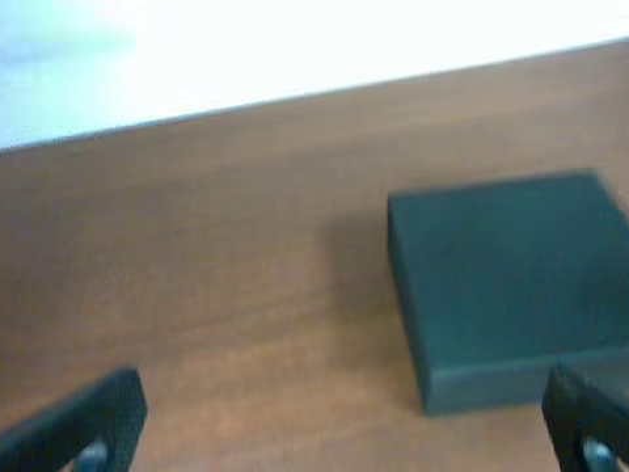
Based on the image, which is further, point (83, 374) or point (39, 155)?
point (39, 155)

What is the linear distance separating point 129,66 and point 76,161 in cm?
15.6

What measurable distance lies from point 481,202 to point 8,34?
0.625 metres

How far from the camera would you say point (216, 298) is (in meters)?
0.447

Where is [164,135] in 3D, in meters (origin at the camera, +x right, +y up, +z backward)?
(-0.223, 0.150, -0.655)

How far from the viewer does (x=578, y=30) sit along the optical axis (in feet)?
2.258

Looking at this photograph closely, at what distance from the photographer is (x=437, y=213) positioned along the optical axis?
374 mm

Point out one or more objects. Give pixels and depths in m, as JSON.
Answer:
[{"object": "container", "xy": [536, 282], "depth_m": 0.315}]

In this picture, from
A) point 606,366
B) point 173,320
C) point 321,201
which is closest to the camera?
point 606,366

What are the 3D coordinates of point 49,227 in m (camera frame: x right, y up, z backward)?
(-0.327, 0.011, -0.548)

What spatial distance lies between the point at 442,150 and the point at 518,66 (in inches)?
10.46

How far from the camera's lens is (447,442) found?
328mm

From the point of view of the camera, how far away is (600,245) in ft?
1.084

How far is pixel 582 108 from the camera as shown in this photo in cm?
58.8

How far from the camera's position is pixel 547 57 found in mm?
692

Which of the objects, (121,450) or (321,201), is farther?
(321,201)

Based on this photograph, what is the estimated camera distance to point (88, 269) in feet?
1.622

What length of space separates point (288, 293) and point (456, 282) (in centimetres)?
18.1
